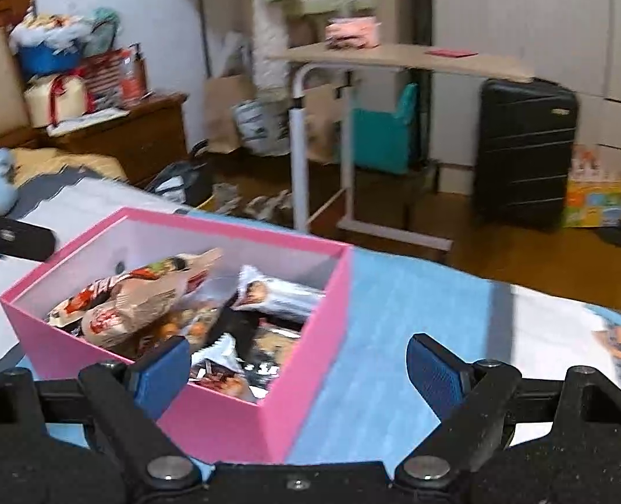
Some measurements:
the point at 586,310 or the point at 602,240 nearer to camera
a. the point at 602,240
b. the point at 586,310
b
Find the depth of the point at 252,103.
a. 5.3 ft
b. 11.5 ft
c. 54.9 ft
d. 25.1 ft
a
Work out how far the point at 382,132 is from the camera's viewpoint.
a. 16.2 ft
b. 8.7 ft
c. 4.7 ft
c
